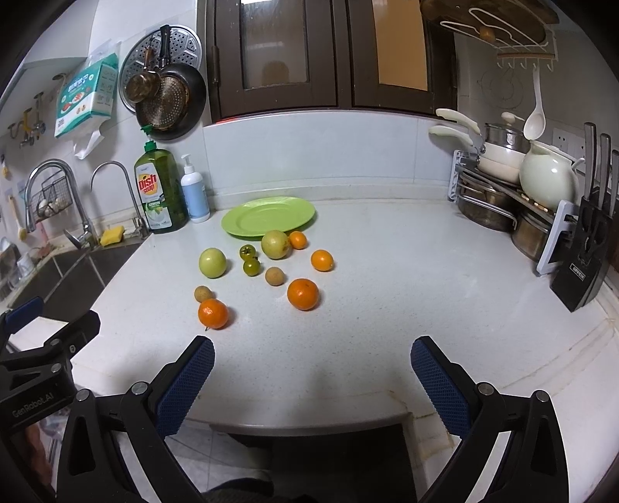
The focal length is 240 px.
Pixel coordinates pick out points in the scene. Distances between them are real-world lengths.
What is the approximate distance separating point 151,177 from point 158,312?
0.362 meters

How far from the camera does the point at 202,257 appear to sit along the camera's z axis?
0.371m

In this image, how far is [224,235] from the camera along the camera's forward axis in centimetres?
51.9

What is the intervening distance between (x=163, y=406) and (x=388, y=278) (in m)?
0.352

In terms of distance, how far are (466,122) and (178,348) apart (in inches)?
30.65

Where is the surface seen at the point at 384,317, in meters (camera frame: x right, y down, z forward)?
(0.095, 0.067, 0.301)

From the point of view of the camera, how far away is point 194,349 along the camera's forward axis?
0.091 m

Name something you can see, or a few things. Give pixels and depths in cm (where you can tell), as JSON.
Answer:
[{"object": "counter", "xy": [387, 290], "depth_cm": 34.2}, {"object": "knife block", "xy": [584, 263]}]

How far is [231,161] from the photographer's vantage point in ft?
1.930

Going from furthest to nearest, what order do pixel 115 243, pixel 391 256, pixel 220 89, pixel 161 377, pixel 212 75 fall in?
1. pixel 115 243
2. pixel 220 89
3. pixel 212 75
4. pixel 391 256
5. pixel 161 377

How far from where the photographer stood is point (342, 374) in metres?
0.236

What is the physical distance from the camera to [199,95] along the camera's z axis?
443 millimetres

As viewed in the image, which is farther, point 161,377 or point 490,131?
point 490,131

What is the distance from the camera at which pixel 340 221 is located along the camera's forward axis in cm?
53.9

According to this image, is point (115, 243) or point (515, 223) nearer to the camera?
point (515, 223)

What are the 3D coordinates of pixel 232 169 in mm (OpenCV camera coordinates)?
(-224, -270, 602)

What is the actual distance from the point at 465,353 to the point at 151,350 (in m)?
0.410

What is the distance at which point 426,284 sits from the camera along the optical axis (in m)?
0.348
